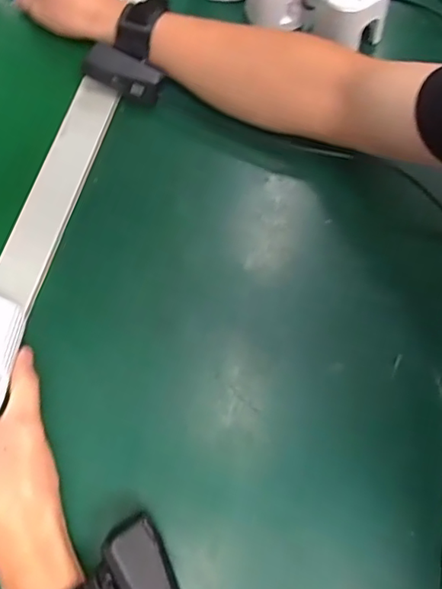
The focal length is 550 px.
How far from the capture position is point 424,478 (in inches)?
15.99

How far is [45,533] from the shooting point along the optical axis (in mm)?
323

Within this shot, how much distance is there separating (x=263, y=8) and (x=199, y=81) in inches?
4.93

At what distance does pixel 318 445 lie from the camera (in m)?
0.41

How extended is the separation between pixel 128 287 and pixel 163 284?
0.091 feet

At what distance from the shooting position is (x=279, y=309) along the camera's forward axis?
1.423 ft

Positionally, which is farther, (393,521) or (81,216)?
(81,216)

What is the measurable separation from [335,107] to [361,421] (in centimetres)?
22.4

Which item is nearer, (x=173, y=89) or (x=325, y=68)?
(x=325, y=68)

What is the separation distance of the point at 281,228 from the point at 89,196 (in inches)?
6.25

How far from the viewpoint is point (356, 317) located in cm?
43.4

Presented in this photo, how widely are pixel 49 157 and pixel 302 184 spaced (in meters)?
0.22

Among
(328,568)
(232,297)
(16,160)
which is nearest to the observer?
(328,568)

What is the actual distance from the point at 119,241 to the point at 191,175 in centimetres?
8.4

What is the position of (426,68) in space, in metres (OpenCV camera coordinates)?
(0.140, -0.157, 0.386)

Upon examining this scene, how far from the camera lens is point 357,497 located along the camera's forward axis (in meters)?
0.40

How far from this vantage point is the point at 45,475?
0.34 m

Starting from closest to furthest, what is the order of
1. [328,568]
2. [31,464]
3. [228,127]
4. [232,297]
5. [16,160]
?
[31,464] → [328,568] → [232,297] → [228,127] → [16,160]

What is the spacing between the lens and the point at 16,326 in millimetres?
374

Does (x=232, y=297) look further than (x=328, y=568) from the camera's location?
Yes

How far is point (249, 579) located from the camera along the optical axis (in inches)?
14.89

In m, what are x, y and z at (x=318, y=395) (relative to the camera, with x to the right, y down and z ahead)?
(0.063, 0.064, 0.418)

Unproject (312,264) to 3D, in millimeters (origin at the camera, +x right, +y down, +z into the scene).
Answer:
(68, -27, 444)
